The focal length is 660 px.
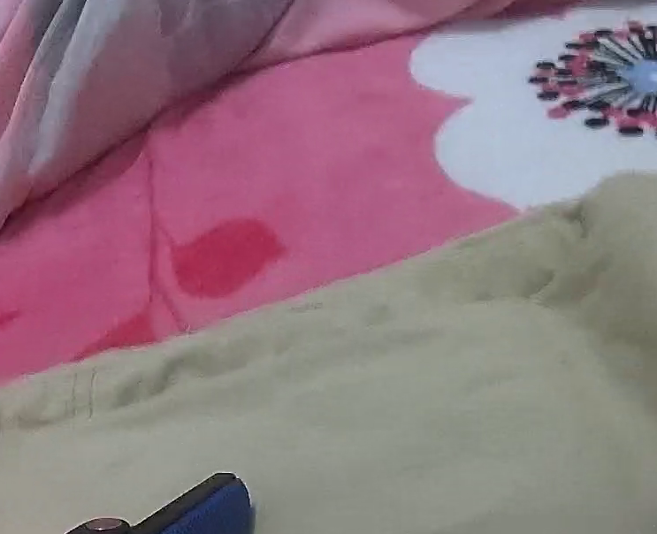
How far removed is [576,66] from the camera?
1.023 feet

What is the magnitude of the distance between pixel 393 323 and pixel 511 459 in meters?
0.053

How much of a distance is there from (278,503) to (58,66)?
10.32 inches

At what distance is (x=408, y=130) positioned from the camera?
301mm

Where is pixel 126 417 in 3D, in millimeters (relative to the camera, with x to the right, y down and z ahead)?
(-58, 40, 177)

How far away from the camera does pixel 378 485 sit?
14.2 cm

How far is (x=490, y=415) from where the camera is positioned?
148 mm

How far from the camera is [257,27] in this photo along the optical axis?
1.208 feet

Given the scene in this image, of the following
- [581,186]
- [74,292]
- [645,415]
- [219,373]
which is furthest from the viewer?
[74,292]

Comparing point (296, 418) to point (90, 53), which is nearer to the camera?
point (296, 418)

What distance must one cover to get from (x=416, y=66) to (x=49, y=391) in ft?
0.809

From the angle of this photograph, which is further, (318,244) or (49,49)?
(49,49)

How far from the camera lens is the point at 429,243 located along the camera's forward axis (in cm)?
23.9

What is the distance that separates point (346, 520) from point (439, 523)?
21mm

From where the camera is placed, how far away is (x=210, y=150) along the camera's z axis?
0.331m

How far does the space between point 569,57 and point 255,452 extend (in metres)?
0.266

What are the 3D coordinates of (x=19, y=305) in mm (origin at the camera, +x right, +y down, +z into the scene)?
(-143, 14, 283)

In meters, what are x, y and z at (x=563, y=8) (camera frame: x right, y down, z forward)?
(0.134, -0.159, 0.362)

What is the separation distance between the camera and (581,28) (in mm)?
340

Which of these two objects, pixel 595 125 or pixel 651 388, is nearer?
pixel 651 388

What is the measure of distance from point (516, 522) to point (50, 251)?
261 mm

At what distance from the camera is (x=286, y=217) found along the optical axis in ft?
0.902

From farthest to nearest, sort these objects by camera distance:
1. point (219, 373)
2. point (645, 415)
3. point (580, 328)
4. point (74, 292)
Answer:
point (74, 292), point (219, 373), point (580, 328), point (645, 415)
